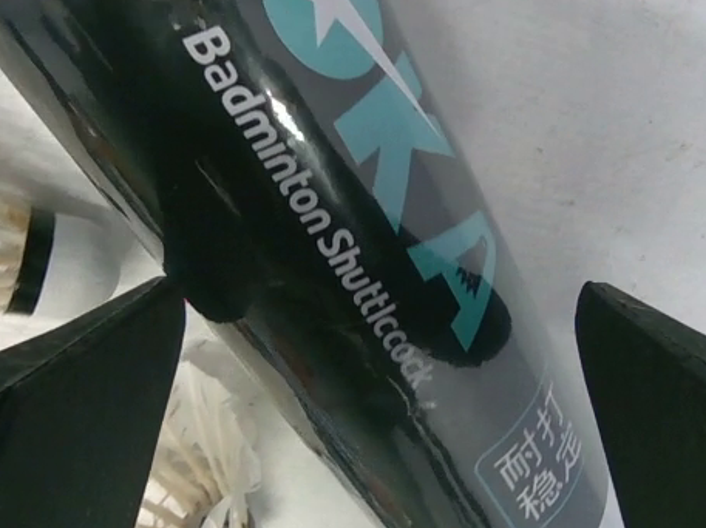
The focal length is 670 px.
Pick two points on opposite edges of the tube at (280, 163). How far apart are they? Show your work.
Physical size: about 5.8 cm
Opposite edges: (161, 259), (413, 57)
Apparent size = sqrt((413 - 161)^2 + (259 - 57)^2) = 323 px
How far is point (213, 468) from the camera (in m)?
0.204
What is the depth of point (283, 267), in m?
0.115
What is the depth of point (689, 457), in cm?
9.3
